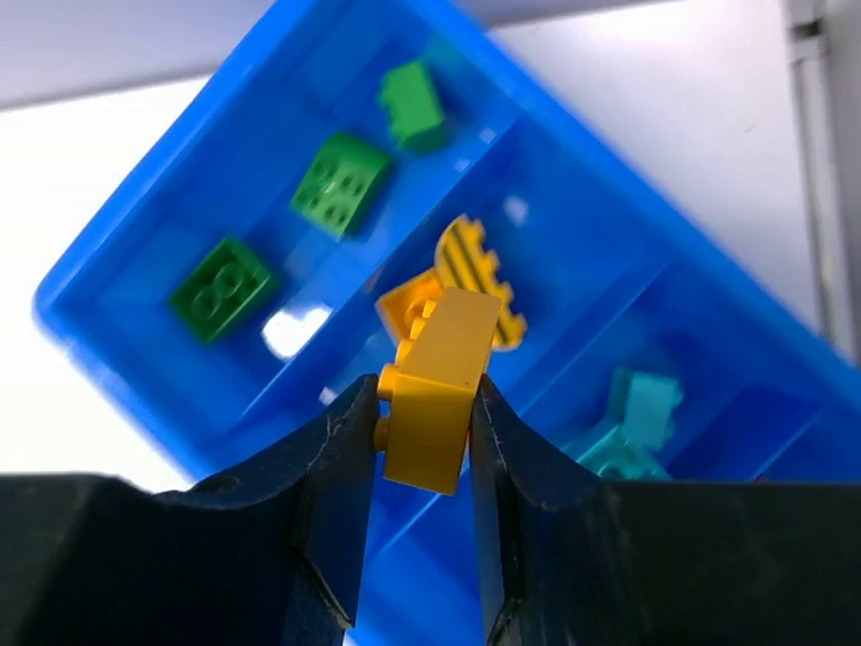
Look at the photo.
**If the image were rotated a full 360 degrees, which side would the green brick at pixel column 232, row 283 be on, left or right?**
left

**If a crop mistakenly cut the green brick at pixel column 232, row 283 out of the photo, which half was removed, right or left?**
left

